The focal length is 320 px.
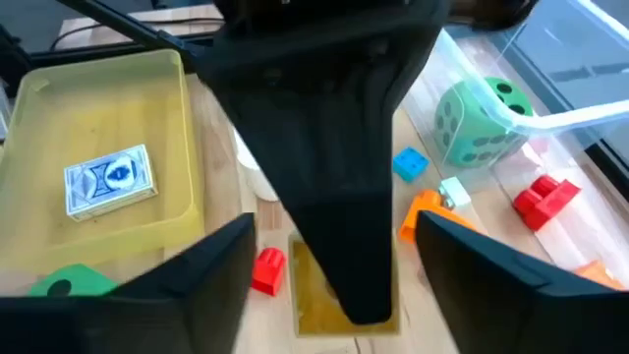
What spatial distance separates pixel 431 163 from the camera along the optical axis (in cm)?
40.5

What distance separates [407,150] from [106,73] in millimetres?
411

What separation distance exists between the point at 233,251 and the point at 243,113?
0.114 feet

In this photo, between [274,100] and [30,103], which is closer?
[274,100]

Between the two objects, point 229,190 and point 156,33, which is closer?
point 229,190

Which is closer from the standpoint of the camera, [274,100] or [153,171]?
[274,100]

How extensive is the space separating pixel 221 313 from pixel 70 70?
0.480 meters

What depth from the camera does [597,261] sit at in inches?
12.20

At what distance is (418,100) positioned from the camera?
1.373 ft

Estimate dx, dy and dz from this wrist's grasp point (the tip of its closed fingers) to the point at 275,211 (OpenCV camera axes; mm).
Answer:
(-53, 23, 258)

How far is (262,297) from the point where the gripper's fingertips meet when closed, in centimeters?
23.8

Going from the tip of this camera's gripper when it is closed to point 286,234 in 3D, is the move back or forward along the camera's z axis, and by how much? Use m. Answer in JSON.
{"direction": "forward", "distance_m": 0.245}

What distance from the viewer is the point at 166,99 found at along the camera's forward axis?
46.0cm

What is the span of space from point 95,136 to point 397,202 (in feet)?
1.309

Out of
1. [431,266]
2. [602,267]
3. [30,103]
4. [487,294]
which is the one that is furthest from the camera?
[30,103]

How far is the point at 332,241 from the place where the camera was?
0.085 meters

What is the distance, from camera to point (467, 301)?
0.078 metres

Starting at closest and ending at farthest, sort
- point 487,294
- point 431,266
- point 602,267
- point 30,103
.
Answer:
point 487,294
point 431,266
point 602,267
point 30,103

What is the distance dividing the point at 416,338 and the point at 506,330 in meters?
0.268

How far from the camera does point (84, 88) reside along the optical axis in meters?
0.438

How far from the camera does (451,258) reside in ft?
0.276

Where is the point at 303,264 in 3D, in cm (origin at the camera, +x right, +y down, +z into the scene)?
(-0.3, 2.8, 10.0)

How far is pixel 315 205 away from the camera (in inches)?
3.28

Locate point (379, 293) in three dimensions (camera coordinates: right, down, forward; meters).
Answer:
(0.018, 0.032, 0.088)

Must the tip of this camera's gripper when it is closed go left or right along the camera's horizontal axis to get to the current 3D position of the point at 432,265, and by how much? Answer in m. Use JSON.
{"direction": "right", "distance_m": 0.025}

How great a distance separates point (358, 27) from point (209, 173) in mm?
358

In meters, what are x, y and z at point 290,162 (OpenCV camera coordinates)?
(-0.006, -0.003, 0.082)
